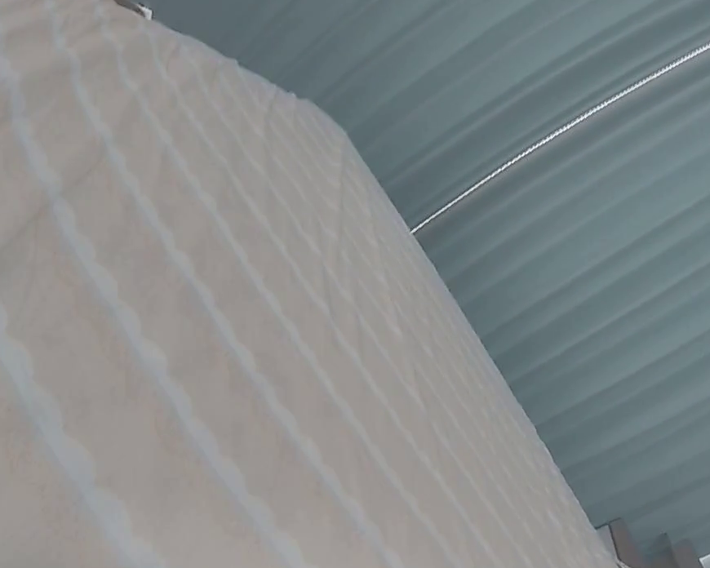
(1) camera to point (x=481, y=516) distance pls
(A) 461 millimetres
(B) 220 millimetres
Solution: A
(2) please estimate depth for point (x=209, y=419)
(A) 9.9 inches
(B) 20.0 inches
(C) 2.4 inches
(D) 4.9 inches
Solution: A
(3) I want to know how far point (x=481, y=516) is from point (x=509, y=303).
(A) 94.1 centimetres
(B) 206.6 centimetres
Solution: A
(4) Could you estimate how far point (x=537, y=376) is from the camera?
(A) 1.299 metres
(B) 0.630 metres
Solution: A
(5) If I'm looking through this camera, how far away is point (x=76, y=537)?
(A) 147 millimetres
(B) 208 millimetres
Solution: A
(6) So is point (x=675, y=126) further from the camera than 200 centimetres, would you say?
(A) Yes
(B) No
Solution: B
